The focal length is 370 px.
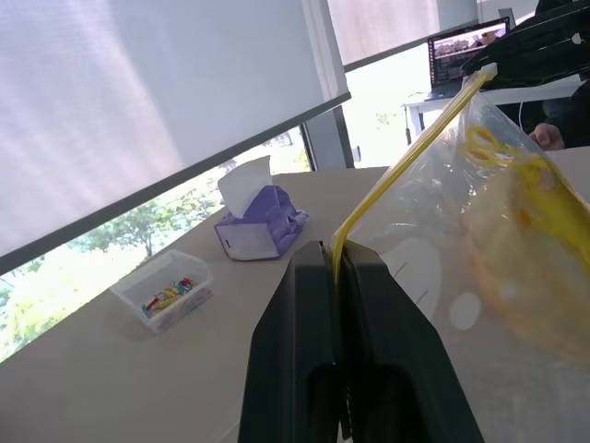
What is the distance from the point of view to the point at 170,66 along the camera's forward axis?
0.841 metres

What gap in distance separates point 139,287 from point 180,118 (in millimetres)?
511

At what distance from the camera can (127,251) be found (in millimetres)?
842

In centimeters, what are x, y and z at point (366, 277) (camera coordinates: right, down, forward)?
(1.5, 1.0, 7.4)

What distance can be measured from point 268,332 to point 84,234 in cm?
80.8

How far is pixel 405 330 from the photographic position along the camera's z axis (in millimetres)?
64

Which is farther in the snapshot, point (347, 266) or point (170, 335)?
point (170, 335)

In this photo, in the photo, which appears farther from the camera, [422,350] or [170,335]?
[170,335]

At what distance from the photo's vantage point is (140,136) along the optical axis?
808mm

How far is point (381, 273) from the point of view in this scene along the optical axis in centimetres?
7.5

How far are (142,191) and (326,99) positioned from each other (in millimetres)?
729

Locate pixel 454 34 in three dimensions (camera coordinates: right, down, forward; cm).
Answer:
(61.1, -73.1, 136.8)

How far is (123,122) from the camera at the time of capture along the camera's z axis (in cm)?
77.9

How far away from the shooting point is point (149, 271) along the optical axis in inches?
20.23

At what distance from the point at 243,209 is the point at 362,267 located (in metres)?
0.453

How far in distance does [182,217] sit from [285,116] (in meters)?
0.441

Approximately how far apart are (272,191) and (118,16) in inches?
21.76

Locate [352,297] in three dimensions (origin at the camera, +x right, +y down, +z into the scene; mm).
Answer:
(11, 14, 71)

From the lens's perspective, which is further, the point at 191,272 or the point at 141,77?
the point at 141,77

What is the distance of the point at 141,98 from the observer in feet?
2.634

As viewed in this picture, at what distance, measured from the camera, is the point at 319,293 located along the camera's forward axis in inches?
2.78

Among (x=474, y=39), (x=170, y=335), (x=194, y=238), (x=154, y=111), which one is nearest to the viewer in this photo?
(x=170, y=335)

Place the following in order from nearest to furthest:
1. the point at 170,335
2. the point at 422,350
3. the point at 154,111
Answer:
the point at 422,350 < the point at 170,335 < the point at 154,111
